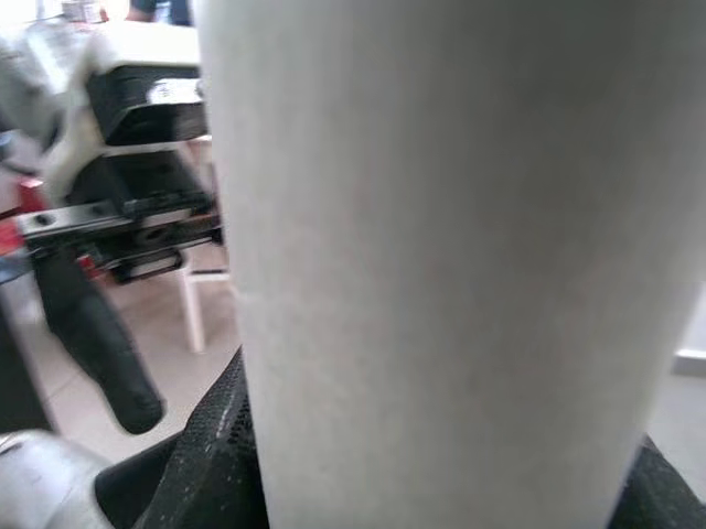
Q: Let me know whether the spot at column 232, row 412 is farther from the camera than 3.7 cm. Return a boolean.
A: True
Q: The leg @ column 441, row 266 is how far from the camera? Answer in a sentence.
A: The leg @ column 441, row 266 has a depth from the camera of 4.9 cm.
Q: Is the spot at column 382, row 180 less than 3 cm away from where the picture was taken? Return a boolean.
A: False
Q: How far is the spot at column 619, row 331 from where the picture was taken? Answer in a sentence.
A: Measured from the camera, the spot at column 619, row 331 is 5.2 cm away.
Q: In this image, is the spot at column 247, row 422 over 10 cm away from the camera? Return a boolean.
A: False
